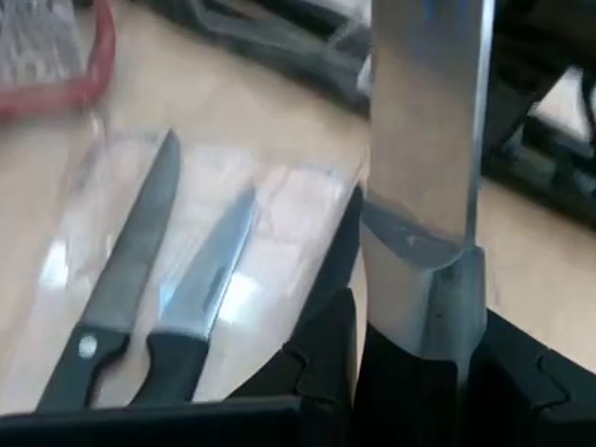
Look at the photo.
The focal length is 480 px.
I'm trying to tell which is farther from the camera, the spot at 523,413 or the spot at 543,285. the spot at 543,285
how far apart the blade @ 424,339 and the spot at 525,363
Measure in cm. 1.5 centimetres
Find the distance between the spot at 565,0 and the camera. Measure in cm. 20.8 centimetres
what depth is the spot at 100,66 at
Measure in cm. 25.3 centimetres
What's the range from the camera to the blade @ 424,339, in cm? 6.8 centimetres
